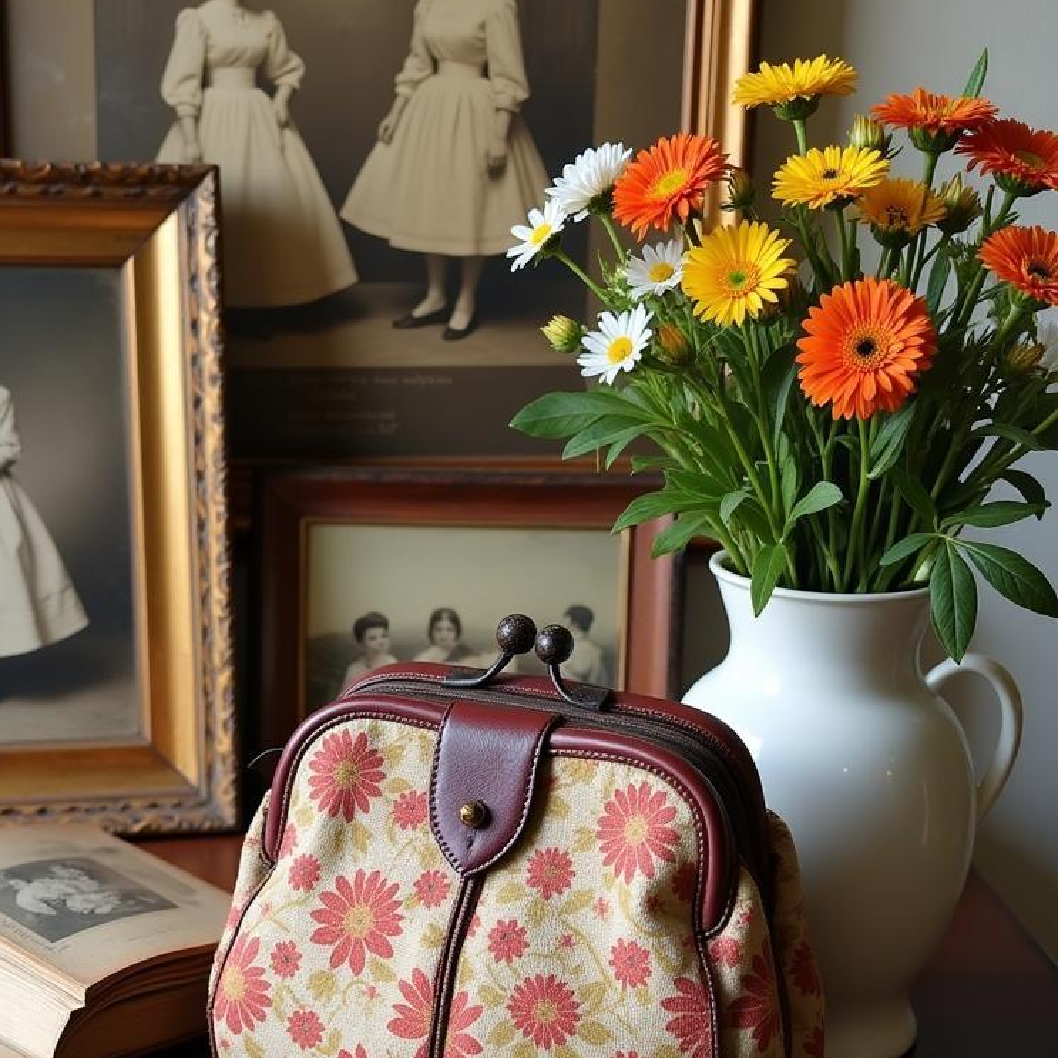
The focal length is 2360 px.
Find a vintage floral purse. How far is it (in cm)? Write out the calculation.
Location: (524, 927)
Endpoints: (254, 822), (822, 1045)
Span in pixels = sqrt((822 - 254)^2 + (1045 - 822)^2) = 610 px
True span: about 23.9 cm
Depth = focal length * true span / span in pixels = 2360 * 23.9 / 610 = 92.5 cm
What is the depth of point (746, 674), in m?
1.012
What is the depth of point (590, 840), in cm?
91.4
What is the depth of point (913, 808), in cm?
98.7
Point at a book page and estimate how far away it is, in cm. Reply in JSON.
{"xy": [69, 896], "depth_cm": 107.7}
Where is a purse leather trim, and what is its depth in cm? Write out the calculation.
Location: (557, 744)
Endpoints: (294, 734), (732, 830)
Span in pixels = sqrt((732 - 294)^2 + (830 - 734)^2) = 448 px
True span: about 17.2 cm
Depth = focal length * true span / span in pixels = 2360 * 17.2 / 448 = 90.6 cm
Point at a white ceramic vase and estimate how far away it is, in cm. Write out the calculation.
Location: (863, 785)
Endpoints: (823, 593), (907, 1048)
Span in pixels = sqrt((907 - 823)^2 + (1048 - 593)^2) = 463 px
True span: about 19.5 cm
Depth = focal length * true span / span in pixels = 2360 * 19.5 / 463 = 99.4 cm
